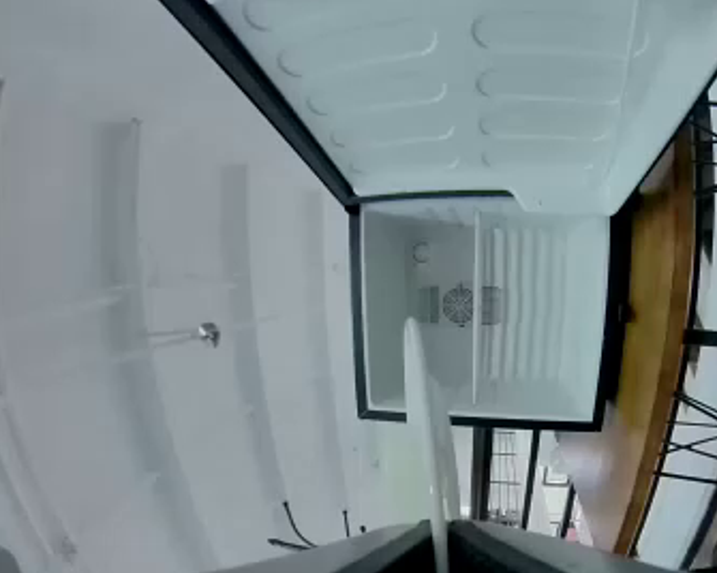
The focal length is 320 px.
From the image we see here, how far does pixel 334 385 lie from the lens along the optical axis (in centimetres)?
387.4

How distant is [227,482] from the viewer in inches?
129.95

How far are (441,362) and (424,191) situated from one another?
17.04 inches

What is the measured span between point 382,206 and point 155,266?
3069 mm

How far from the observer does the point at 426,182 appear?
0.610 meters

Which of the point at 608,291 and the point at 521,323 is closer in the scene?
the point at 608,291

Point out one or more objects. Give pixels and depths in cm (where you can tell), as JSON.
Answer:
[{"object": "open fridge", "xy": [491, 336], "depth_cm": 78.0}, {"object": "plate", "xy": [422, 432]}]

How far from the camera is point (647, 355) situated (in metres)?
0.386

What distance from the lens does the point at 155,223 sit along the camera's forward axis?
3.067m

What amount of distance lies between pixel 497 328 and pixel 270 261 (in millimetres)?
3687

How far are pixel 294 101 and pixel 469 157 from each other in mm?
283

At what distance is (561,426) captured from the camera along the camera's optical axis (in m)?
0.541

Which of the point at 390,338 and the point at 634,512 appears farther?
the point at 390,338

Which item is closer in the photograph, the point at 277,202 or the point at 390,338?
the point at 390,338

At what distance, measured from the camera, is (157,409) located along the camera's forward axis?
9.266 feet

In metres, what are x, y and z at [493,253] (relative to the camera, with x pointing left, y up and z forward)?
(-0.334, 0.094, 0.777)

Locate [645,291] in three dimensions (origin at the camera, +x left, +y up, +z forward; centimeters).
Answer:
(-48.1, 1.5, 41.9)

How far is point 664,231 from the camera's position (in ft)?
1.219
